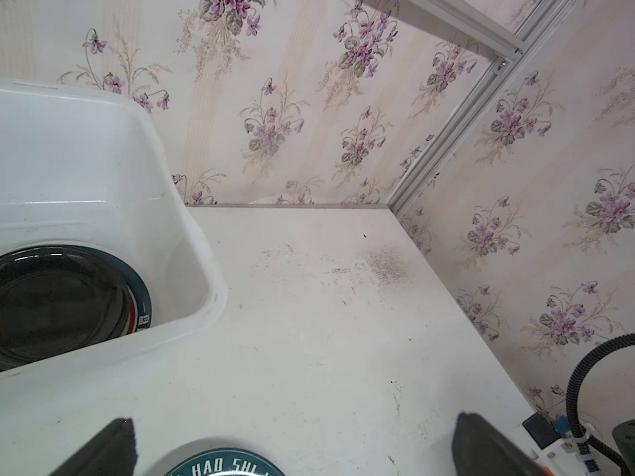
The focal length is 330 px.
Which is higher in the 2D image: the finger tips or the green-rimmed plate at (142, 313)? the green-rimmed plate at (142, 313)
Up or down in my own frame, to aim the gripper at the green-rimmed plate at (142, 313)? down
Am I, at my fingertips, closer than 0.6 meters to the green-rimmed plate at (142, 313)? yep
